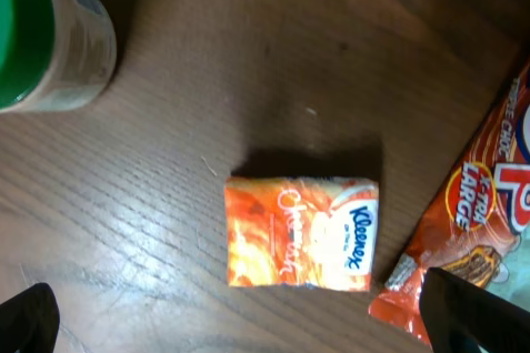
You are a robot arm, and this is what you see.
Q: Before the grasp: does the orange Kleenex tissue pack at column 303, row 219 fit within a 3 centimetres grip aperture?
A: No
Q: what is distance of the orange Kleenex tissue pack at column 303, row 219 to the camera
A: 16.7 centimetres
